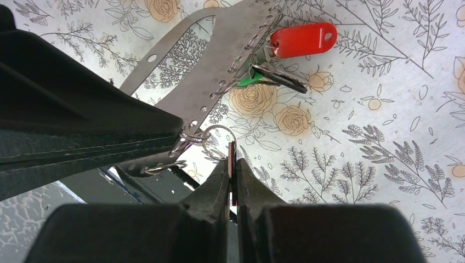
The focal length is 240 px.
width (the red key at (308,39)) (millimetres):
20
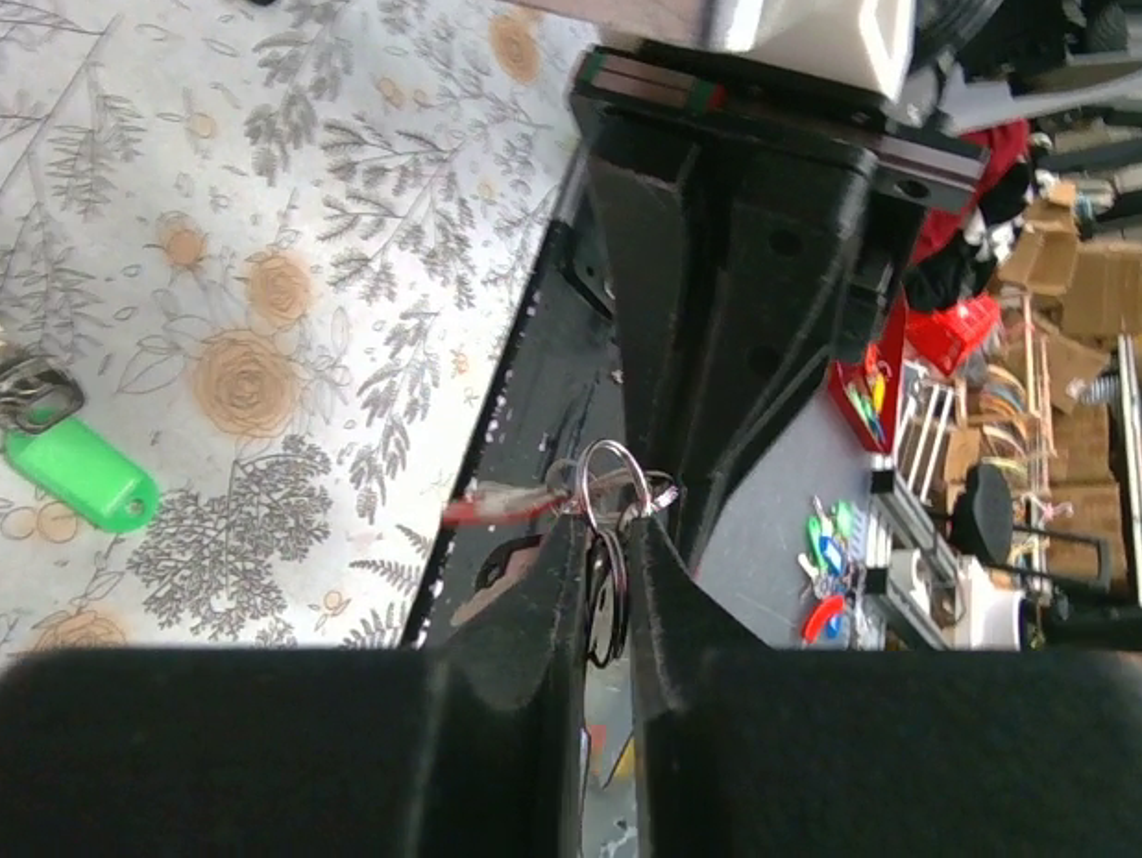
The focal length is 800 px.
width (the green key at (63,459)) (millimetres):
22
